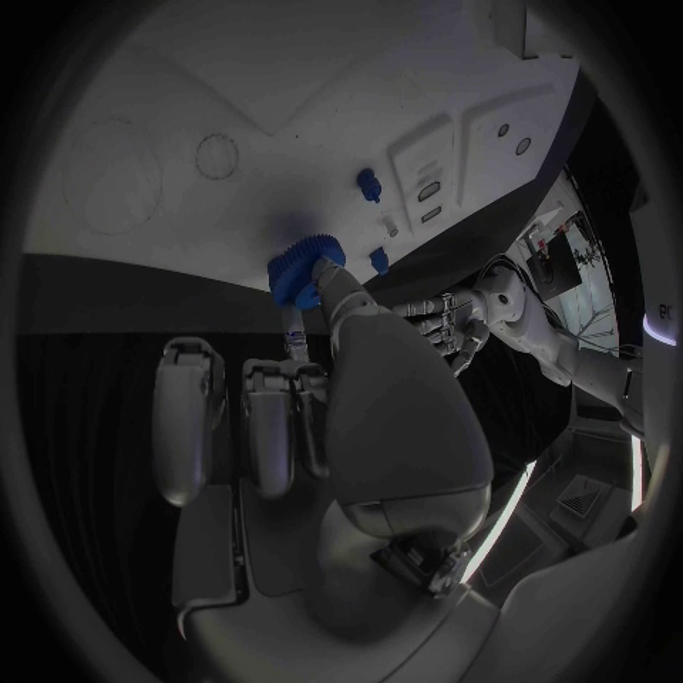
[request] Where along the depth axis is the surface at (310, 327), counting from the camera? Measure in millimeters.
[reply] 428 mm
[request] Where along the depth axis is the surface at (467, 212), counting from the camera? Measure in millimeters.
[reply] 204 mm
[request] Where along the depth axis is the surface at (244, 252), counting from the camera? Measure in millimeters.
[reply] 141 mm
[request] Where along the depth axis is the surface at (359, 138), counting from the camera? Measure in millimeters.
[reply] 94 mm
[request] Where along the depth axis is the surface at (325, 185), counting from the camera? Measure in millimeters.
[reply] 119 mm
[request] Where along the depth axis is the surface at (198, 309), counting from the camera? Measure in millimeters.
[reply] 179 mm
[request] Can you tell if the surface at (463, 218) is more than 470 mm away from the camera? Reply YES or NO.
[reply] NO
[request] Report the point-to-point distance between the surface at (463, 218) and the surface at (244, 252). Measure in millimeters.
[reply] 280 mm
